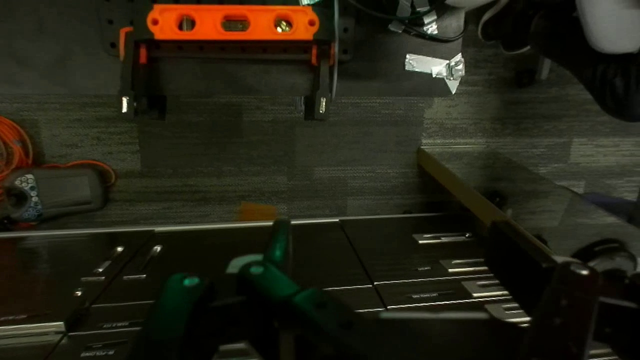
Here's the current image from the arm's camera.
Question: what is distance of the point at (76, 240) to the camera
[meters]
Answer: 1.024 meters.

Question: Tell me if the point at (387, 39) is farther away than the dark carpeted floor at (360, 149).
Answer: No.

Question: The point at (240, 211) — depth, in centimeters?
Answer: 133.9 centimeters.

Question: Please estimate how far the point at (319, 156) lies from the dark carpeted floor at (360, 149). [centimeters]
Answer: 15.3 centimeters.

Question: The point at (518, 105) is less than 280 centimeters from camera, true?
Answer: Yes.

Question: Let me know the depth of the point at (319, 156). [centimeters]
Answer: 132.2 centimeters.

